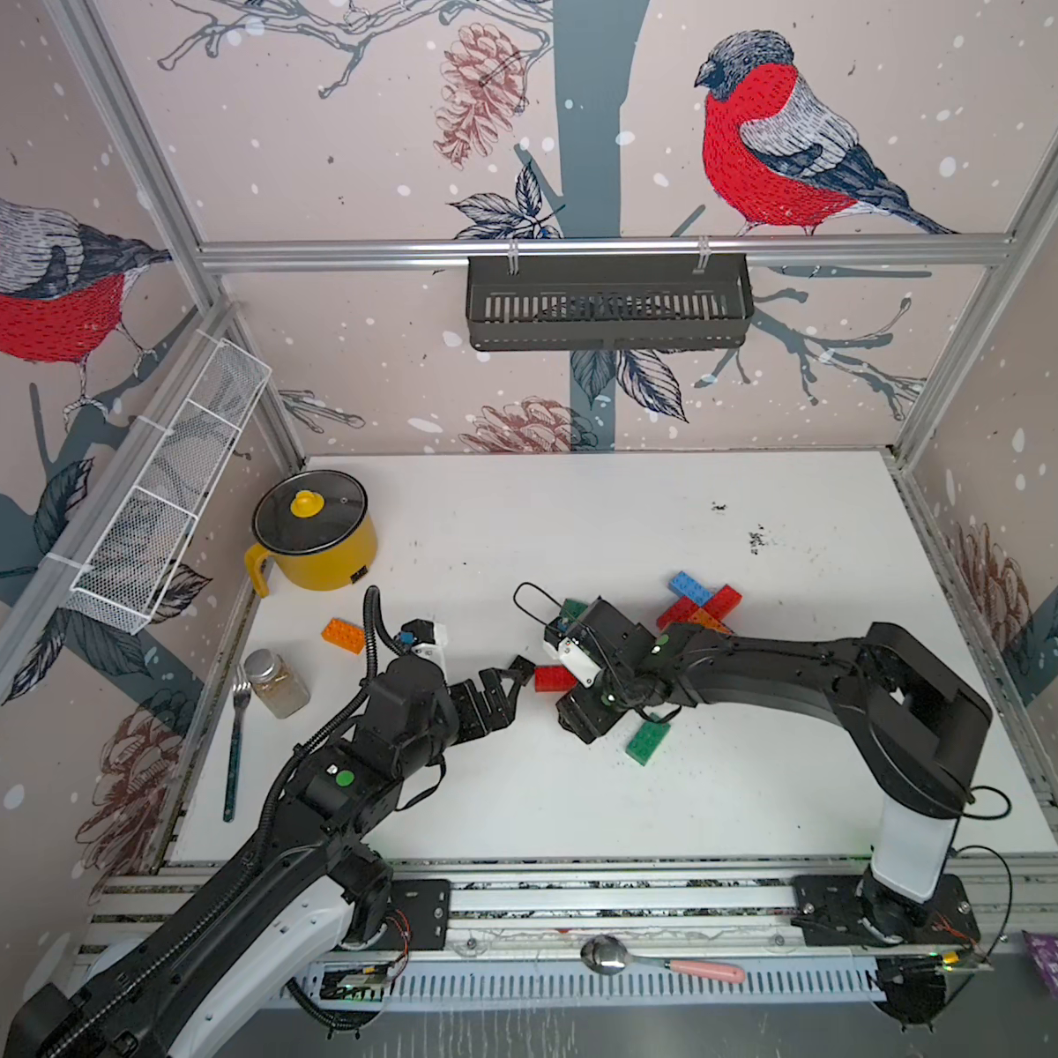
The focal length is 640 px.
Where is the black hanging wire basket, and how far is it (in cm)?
(564, 301), 107.8 cm
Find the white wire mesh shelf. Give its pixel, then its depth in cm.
(175, 467), 90.2 cm
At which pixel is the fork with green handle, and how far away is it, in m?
(242, 694), 0.921 m
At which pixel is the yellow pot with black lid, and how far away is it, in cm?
(316, 529), 98.1 cm
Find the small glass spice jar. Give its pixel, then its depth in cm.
(271, 675), 83.7 cm
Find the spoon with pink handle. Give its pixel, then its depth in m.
(604, 955), 0.734 m
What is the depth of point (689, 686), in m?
0.63
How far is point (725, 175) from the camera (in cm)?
89.6
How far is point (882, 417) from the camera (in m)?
1.22
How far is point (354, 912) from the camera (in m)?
0.63
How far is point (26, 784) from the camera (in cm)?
67.1
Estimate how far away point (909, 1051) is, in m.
0.67
